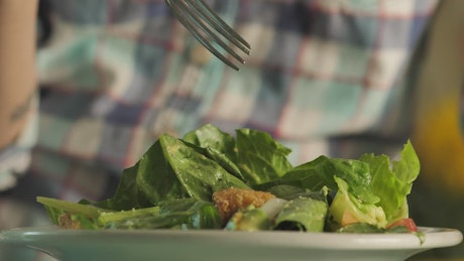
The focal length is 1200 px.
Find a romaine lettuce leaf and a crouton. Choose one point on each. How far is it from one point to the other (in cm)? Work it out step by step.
Romaine lettuce leaf: pixel (393, 180), depth ≈ 63.6 cm
Crouton: pixel (238, 201), depth ≈ 56.0 cm
Difference in the image plane ≈ 8.3 cm
Depth difference = 63.6 − 56.0 = 7.6 cm
Total distance = √(difference in the image plane² + depth difference²) = √(8.3² + 7.6²) = 11.3 cm
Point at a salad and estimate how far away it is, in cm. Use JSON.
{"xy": [249, 187], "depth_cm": 65.2}
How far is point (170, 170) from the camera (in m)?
0.640
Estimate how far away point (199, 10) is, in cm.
67.9
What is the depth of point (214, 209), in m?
0.555
